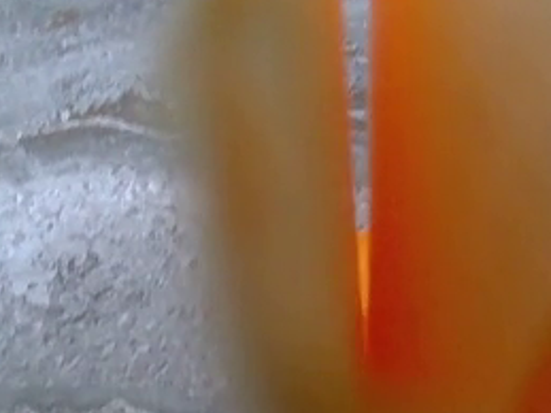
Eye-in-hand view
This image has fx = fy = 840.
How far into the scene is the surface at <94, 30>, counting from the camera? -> 20.6 centimeters
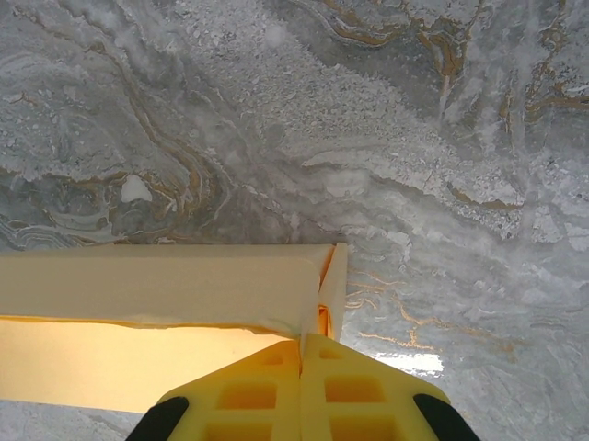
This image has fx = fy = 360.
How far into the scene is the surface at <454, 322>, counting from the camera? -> 20.3 centimeters
